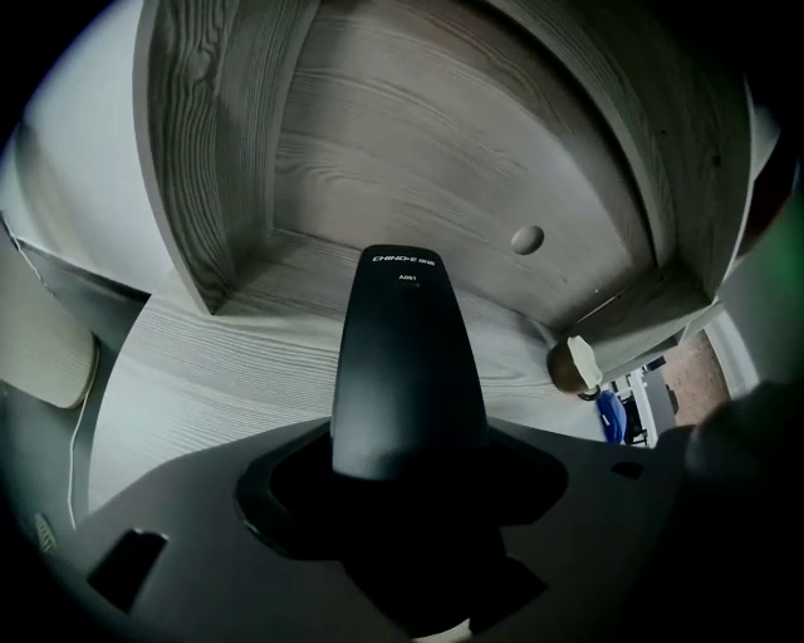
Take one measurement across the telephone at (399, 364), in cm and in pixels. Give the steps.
Actual span ≈ 7.4 cm
Opposite edges: (338, 364), (475, 364)
Span in pixels = 475 - 338 = 137 px
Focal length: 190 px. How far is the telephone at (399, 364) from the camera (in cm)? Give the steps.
Distance from the camera = focal length * actual span / span in pixels = 190 * 7.4 / 137 = 10.3 cm
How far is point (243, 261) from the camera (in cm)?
14.2
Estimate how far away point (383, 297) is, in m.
0.115
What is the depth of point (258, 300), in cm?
14.1
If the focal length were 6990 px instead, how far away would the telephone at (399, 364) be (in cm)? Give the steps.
Distance from the camera = focal length * actual span / span in pixels = 6990 * 7.4 / 137 = 377.6 cm
